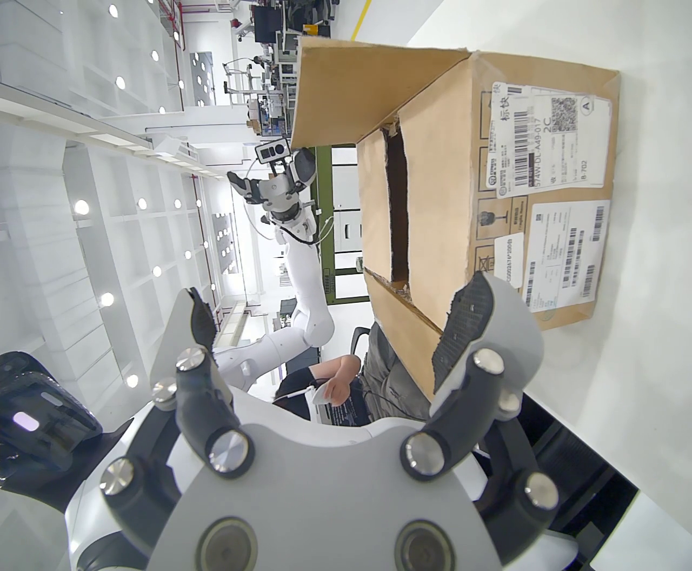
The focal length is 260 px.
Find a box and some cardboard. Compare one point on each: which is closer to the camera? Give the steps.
Box: at (486, 159), depth ≈ 18.7 cm
Cardboard: at (414, 110), depth ≈ 25.4 cm
Compare the depths: 18.7 < 25.4
Closer: box
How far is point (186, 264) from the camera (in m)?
6.70
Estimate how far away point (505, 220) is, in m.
0.20
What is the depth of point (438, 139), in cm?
22.2
